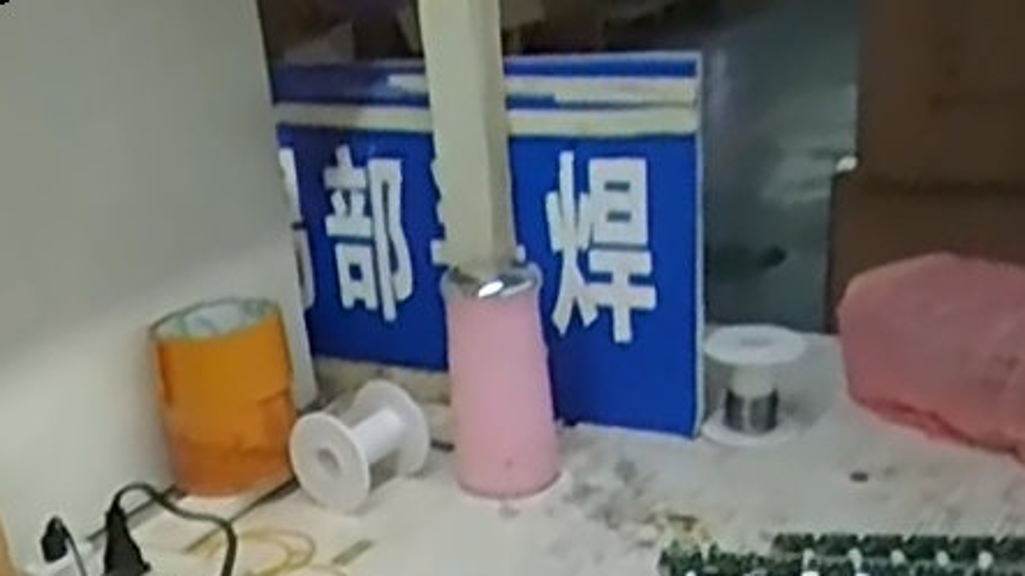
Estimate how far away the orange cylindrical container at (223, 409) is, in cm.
84.9
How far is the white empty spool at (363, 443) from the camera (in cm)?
83.6
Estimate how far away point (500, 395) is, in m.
0.788
